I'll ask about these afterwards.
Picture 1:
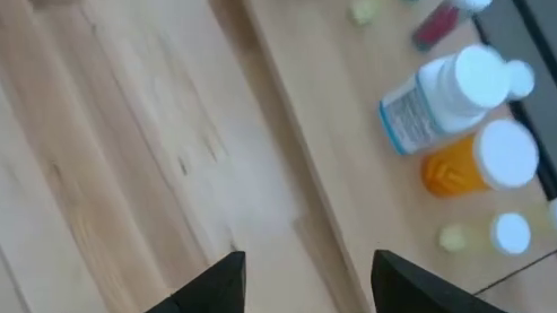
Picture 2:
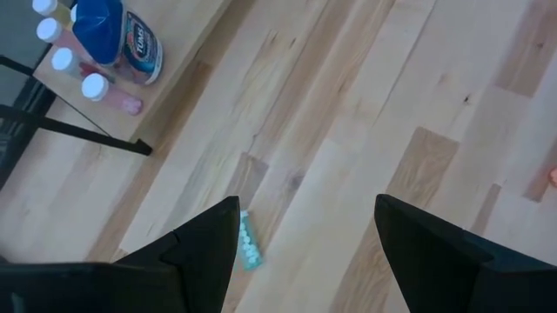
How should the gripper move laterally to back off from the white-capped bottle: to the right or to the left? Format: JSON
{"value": "right"}
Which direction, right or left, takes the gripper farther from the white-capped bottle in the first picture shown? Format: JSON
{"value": "left"}
